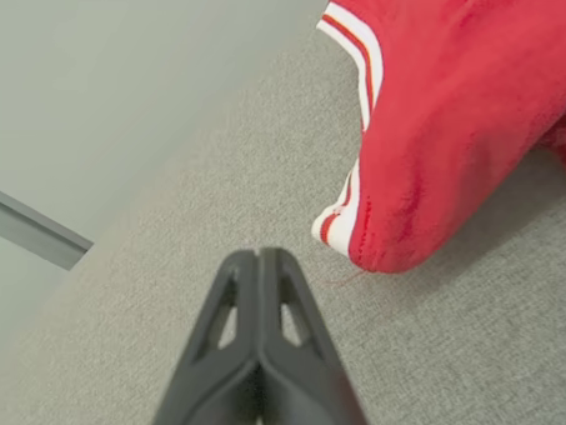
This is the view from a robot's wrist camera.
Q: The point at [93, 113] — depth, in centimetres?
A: about 78.2 cm
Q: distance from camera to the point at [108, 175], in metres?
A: about 0.840 m
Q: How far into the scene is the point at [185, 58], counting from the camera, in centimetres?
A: about 75.3 cm
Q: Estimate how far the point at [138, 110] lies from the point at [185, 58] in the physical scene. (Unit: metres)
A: about 0.095 m
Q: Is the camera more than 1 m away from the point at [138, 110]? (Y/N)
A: N
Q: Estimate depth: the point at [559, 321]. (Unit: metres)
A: about 0.182 m
